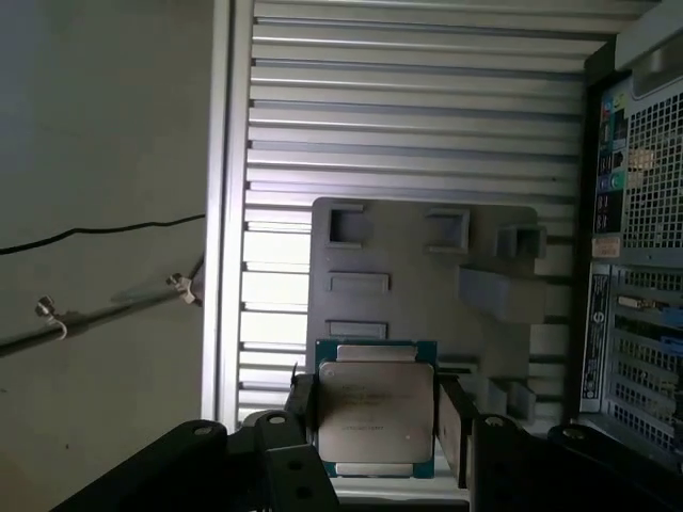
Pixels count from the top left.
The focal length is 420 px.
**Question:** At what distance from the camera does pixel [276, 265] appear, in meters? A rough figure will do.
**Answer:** about 0.42m

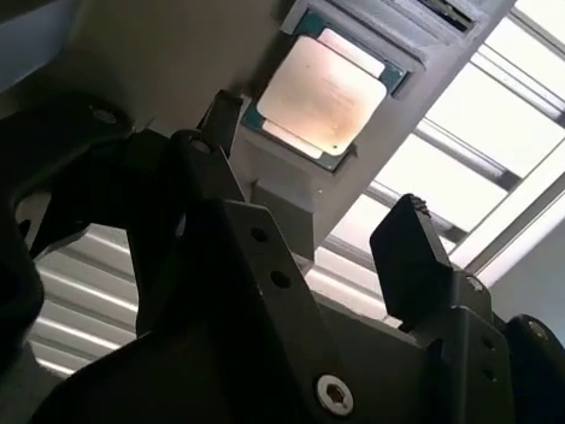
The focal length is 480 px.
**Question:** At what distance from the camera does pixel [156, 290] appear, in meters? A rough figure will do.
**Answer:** about 0.10m

